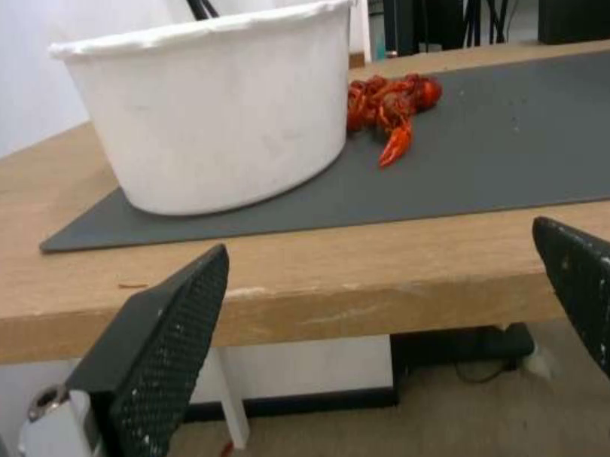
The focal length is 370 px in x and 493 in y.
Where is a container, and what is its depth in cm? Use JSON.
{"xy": [218, 112], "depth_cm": 21.4}
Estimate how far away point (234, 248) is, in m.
0.209
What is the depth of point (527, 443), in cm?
94.9
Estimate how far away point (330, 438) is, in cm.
102.7
